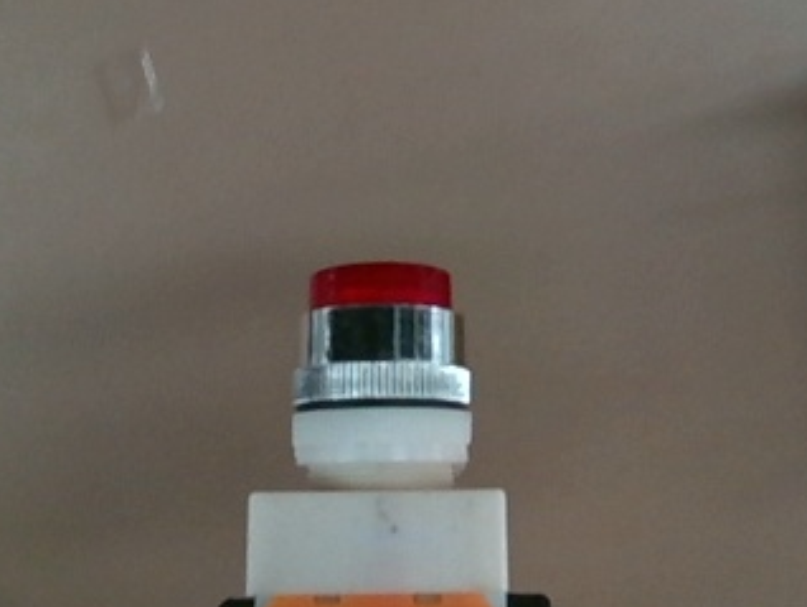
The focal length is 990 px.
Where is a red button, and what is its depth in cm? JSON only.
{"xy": [364, 283], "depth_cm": 15.7}
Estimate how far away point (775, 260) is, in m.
0.437
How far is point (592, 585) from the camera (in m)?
0.467
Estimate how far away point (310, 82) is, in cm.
43.2
